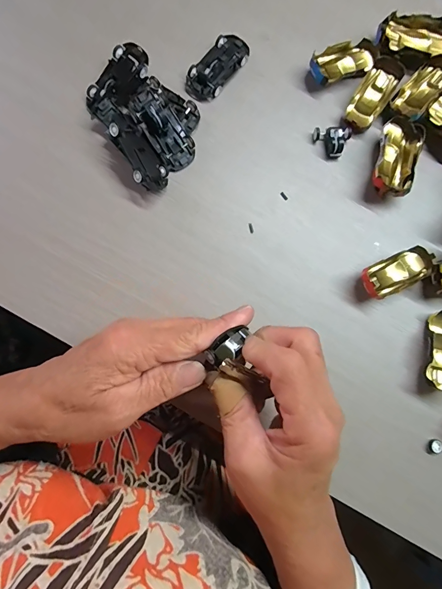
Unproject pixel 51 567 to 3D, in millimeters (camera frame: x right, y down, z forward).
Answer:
(-85, 137, 174)

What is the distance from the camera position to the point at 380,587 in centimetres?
104.6

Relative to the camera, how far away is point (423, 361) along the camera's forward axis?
0.279m

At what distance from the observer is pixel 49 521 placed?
0.193 metres

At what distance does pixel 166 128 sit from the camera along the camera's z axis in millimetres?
283

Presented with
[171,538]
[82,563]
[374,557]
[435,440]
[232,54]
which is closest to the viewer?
[82,563]

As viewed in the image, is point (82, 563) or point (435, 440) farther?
point (435, 440)

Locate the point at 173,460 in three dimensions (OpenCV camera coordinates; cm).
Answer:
(-4.0, 14.0, 29.2)

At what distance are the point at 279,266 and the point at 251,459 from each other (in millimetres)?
156

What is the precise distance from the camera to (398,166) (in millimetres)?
299

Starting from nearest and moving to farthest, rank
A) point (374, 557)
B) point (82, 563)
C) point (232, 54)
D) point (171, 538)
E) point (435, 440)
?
point (82, 563) < point (171, 538) < point (435, 440) < point (232, 54) < point (374, 557)

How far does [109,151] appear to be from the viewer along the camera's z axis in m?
0.296

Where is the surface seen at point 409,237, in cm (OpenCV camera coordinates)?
(16.3, -4.9, 29.9)

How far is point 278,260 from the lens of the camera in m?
0.290

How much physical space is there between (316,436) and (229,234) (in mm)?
173

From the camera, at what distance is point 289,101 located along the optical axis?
1.020ft

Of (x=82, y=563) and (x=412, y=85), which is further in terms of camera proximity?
(x=412, y=85)

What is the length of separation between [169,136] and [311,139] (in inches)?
4.90

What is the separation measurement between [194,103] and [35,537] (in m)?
0.323

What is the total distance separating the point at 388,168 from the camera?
298 millimetres

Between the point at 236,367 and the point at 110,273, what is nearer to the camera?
the point at 236,367

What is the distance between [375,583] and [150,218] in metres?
1.333

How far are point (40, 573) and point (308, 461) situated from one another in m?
0.143
